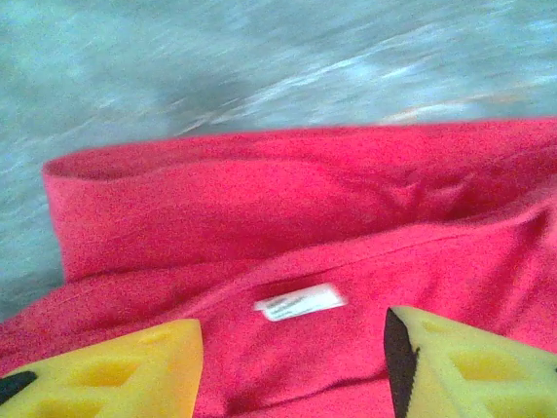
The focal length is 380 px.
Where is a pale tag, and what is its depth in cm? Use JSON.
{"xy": [299, 302], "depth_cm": 14.7}
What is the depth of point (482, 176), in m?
0.16
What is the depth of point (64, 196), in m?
0.12
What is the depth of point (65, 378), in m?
0.07
